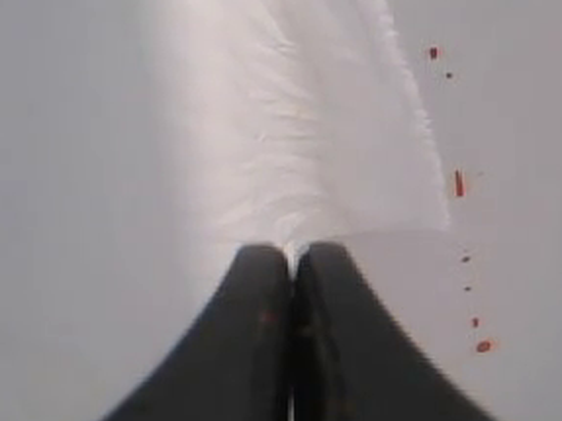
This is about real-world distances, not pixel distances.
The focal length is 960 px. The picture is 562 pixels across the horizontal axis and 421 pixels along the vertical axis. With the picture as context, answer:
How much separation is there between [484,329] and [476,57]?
6.76 inches

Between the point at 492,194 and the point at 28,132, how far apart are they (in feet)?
0.86

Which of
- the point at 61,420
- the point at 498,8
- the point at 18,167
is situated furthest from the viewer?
the point at 61,420

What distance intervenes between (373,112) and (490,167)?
0.07 metres

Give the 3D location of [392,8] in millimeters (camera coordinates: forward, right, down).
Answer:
(484, 57, -103)

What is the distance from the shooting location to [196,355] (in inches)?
3.55

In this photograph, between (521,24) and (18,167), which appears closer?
(521,24)

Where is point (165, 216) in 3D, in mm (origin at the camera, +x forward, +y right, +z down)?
(460, -55, 3)

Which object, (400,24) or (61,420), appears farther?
(61,420)

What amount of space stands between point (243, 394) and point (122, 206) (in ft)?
1.60

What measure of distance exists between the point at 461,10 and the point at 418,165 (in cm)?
8.7

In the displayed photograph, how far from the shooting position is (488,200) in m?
0.53

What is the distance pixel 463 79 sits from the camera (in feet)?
1.63

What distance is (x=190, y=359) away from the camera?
0.09 meters

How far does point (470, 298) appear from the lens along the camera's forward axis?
56.8cm

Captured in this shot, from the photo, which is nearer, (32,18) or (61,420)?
(32,18)

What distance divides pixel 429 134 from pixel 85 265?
0.23 meters

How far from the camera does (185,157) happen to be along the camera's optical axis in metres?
0.45

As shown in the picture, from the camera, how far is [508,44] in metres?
0.48

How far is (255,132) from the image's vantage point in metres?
0.48

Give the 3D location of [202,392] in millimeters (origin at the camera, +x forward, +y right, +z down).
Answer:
(83, -7, 15)

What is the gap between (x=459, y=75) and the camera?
1.630 feet

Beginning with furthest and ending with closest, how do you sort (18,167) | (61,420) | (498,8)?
(61,420) > (18,167) > (498,8)
